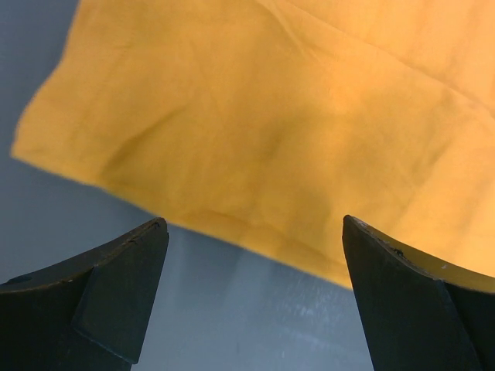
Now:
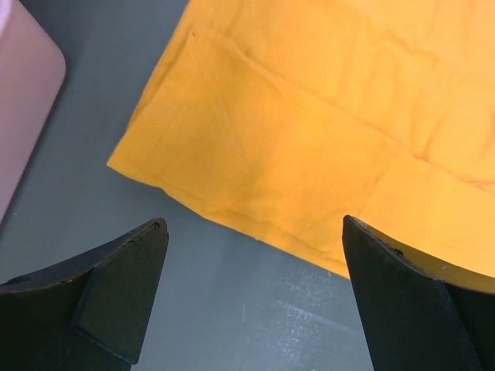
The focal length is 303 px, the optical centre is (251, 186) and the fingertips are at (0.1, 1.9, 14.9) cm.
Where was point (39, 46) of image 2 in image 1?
out of view
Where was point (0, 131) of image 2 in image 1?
out of view
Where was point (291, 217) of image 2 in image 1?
[300, 218]
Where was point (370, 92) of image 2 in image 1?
[428, 17]
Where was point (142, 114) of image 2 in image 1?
[58, 73]
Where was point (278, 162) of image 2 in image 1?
[281, 138]
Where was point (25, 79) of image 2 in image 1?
out of view
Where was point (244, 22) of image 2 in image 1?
out of view
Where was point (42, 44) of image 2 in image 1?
out of view
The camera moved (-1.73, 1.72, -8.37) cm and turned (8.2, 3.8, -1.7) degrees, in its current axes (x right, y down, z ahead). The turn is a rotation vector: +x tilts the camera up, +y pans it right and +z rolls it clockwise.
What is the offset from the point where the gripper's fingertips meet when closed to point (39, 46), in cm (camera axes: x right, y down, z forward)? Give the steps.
In image 1: out of view, so can't triangulate
Depth ≈ 18.2 cm
Right of the camera ≈ -12.9 cm
Down from the camera ≈ -8.5 cm
Offset = (right, down, depth) − fingertips = (-12.9, -8.5, 18.2) − (0.1, 1.9, 14.9) = (-13.0, -10.4, 3.3) cm
Is that point where the fingertips would close? no
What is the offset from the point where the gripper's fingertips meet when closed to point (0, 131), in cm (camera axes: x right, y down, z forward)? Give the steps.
In image 1: out of view, so can't triangulate
Depth ≈ 17.7 cm
Right of the camera ≈ -14.9 cm
Down from the camera ≈ -3.3 cm
Offset = (right, down, depth) − fingertips = (-14.9, -3.3, 17.7) − (0.1, 1.9, 14.9) = (-15.0, -5.2, 2.8) cm
Is that point where the fingertips would close? no
